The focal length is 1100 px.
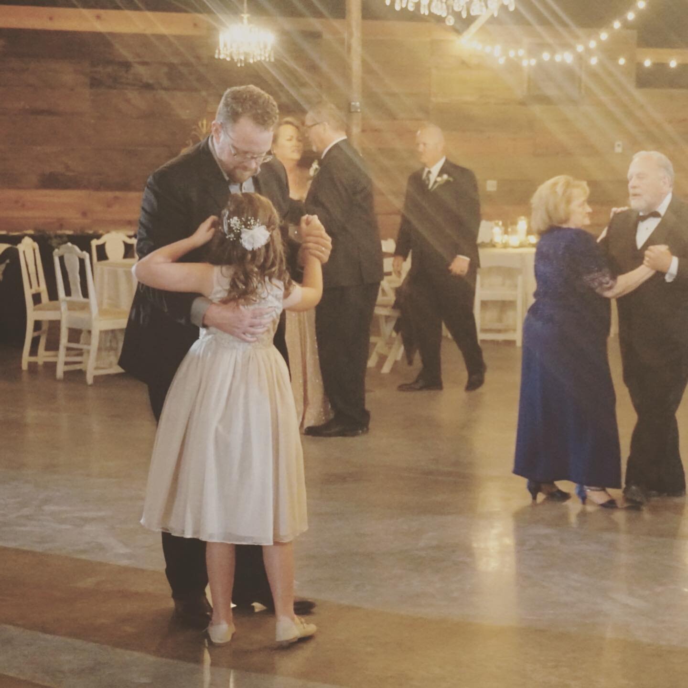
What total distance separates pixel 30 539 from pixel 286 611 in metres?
1.44

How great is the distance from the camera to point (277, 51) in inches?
445

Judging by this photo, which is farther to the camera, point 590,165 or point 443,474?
point 590,165

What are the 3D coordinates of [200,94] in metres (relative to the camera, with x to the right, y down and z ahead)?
(-1.44, -2.52, 11.16)

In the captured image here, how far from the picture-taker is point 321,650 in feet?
9.82

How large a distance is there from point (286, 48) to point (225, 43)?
149cm

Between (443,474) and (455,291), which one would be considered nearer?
(443,474)

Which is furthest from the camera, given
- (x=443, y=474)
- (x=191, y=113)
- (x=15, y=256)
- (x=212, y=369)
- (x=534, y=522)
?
(x=191, y=113)

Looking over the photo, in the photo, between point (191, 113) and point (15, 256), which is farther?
point (191, 113)

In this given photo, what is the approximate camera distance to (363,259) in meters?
5.81

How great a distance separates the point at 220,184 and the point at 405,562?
150 cm

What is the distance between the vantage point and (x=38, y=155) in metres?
11.0

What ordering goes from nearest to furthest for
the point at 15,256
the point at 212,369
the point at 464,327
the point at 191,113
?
1. the point at 212,369
2. the point at 464,327
3. the point at 15,256
4. the point at 191,113

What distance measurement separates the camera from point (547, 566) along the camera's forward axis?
3.71 m

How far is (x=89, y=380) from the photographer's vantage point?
7504 millimetres

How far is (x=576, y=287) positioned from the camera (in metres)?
4.34

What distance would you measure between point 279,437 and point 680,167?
10.3 metres

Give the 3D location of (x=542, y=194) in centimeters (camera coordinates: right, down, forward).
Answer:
(78, -59, 434)

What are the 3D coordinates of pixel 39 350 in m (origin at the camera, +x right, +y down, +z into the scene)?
(-2.30, 0.05, 8.34)

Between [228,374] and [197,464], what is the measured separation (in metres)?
0.24

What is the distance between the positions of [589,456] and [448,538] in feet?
2.37

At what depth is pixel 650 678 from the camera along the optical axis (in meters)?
2.82

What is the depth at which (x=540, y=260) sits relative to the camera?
4.41 metres
